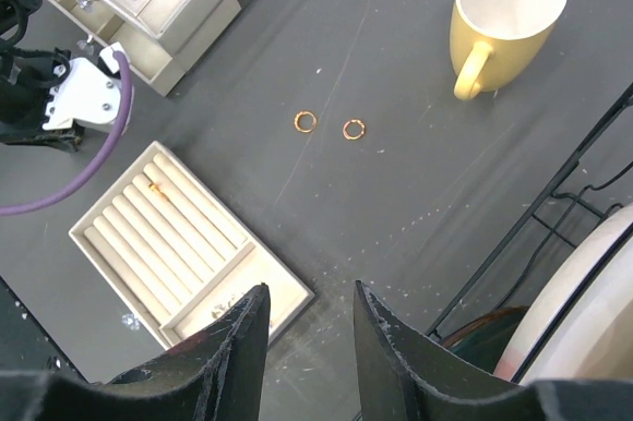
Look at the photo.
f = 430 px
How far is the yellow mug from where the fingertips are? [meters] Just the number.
0.361
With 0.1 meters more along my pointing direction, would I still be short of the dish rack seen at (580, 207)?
Yes
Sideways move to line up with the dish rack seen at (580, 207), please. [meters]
right 0.239
